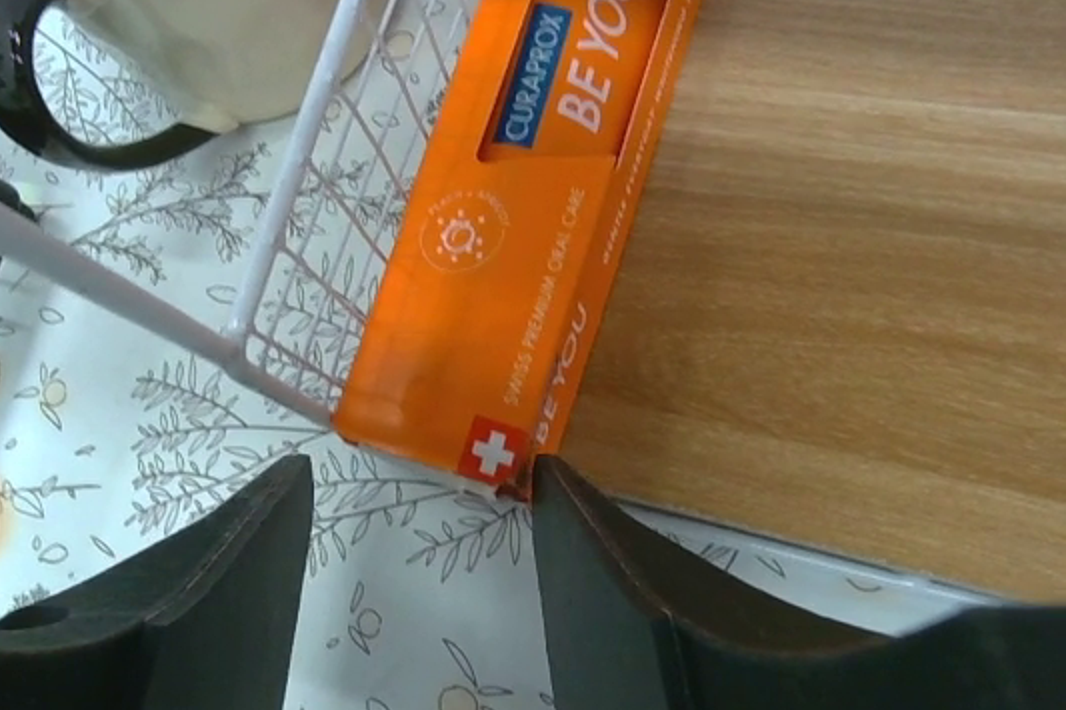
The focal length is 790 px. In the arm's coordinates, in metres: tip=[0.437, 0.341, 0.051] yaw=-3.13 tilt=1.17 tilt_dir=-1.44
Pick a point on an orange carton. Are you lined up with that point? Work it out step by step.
Orange carton: at (481, 331)
Spot straight below the gripper: (419, 476)
Offset right in the picture ≈ 0.016 m
Offset up in the picture ≈ 0.023 m
Picture right, in the arm's axes = (cos(yaw), sin(yaw)) = (cos(-3.13), sin(-3.13)) = (-1.000, -0.012)
Picture up, in the arm's axes = (-sin(yaw), cos(yaw)) = (0.012, -1.000)
Move = offset right × picture right + offset up × picture up = 0.016 × (-1.000, -0.012) + 0.023 × (0.012, -1.000) = (-0.016, -0.023) m
Goal = tip + move = (0.437, 0.341) + (-0.016, -0.023) = (0.421, 0.318) m
Length of the move = √((-0.016)² + (-0.023)²) = 0.028 m
Lined up (within 0.02 m)? 0.028 ≥ 0.02, so no
